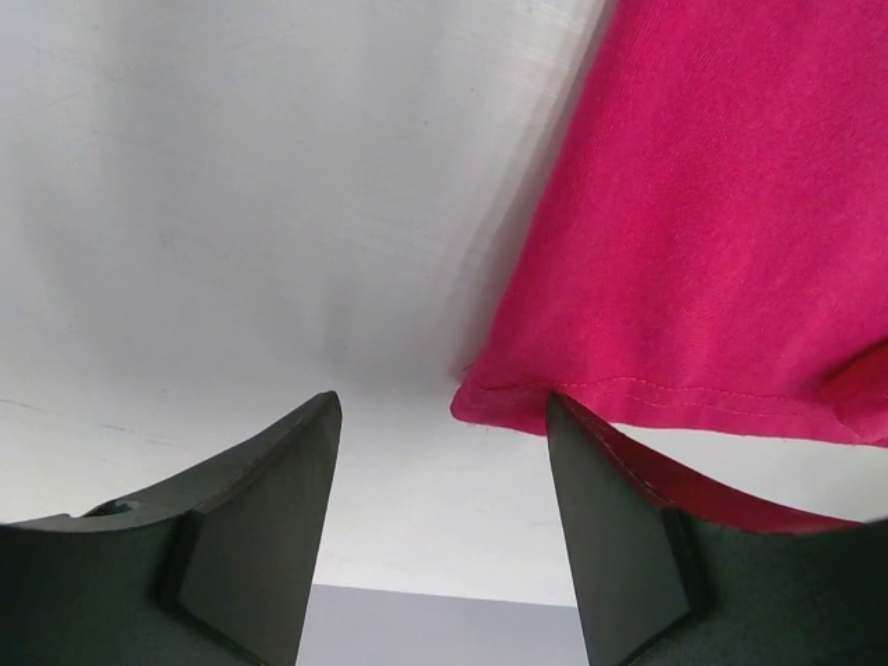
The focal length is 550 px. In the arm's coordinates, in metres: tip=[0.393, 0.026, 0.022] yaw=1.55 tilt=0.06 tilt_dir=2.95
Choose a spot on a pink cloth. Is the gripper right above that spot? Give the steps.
Pink cloth: pixel (698, 285)
Spot straight below the gripper: (441, 375)
Error right in the image: about 0.060 m
Error up in the image: about 0.038 m
Image right, in the arm's axes = (cos(yaw), sin(yaw)) = (cos(1.55), sin(1.55)) = (0.021, 1.000)
Image up, in the arm's axes = (-sin(yaw), cos(yaw)) = (-1.000, 0.021)
Move = error right * image right + error up * image up = 0.060 * (0.021, 1.000) + 0.038 * (-1.000, 0.021) = (-0.037, 0.061) m
Goal = tip + move = (0.393, 0.026) + (-0.037, 0.061) = (0.356, 0.087) m
Length of the move = sqrt((-0.037)^2 + 0.061^2) = 0.071 m
Lined up (within 0.02 m)? 0.071 >= 0.02, so no
